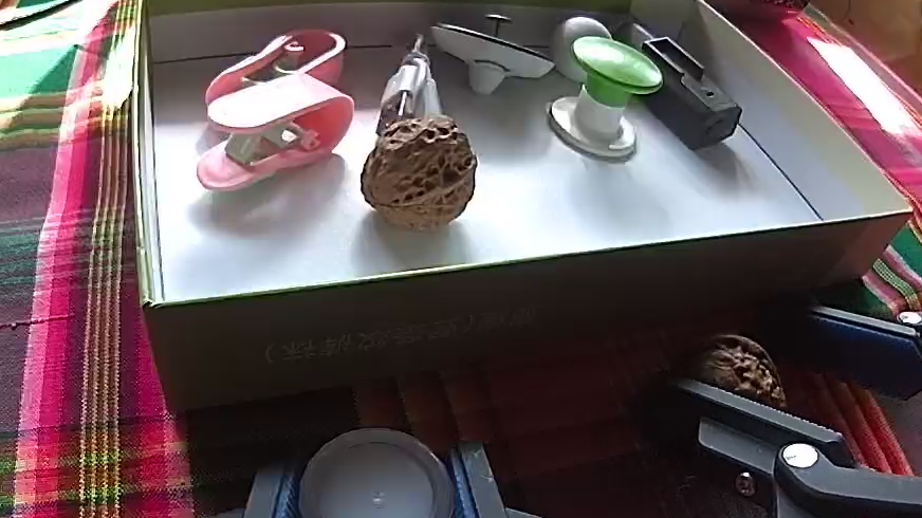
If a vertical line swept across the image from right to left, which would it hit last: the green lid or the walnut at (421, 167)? the walnut
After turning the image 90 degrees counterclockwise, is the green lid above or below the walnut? above
